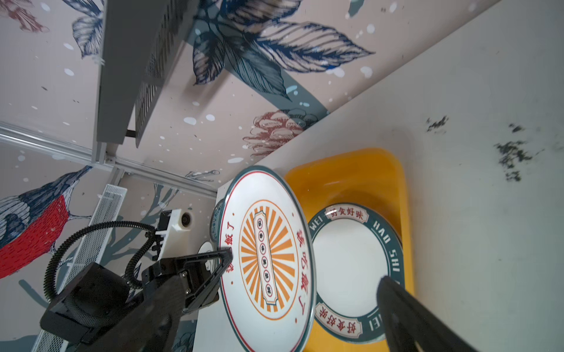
The distance from the fingertips to the top plate @ [269, 276] is 12.2 centimetres.
